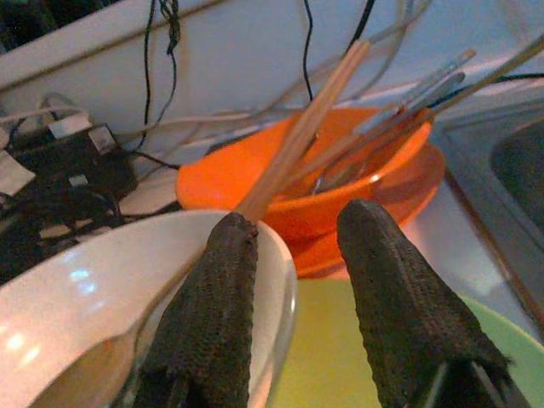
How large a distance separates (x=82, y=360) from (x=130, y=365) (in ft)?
0.094

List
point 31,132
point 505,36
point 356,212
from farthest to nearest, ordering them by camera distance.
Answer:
point 31,132
point 505,36
point 356,212

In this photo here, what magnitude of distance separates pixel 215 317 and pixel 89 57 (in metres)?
0.538

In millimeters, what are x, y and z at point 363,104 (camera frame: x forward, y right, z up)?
(424, 109, 128)

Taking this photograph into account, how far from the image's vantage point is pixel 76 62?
0.488 metres

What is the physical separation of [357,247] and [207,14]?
422mm

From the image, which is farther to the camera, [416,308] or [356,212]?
[356,212]

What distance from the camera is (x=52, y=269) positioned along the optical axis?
0.179 m

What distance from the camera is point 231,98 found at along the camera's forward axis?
1.497 feet

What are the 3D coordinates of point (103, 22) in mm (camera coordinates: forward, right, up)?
(433, -219, 236)

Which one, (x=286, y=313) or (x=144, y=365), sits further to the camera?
(x=286, y=313)

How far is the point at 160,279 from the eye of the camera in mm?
175

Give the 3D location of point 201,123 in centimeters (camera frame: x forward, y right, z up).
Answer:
(48.4, -10.3, 11.8)

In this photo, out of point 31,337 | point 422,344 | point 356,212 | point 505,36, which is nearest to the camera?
point 422,344

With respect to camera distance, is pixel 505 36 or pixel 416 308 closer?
pixel 416 308

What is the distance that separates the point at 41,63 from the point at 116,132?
0.448 ft

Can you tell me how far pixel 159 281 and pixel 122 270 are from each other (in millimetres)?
23

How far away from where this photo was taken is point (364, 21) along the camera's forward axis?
0.330 metres

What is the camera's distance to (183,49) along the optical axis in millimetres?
442

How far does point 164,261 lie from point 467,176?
22.8cm

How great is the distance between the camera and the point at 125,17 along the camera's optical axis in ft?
1.384

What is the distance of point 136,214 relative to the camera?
0.399 m

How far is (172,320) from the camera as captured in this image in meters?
0.063
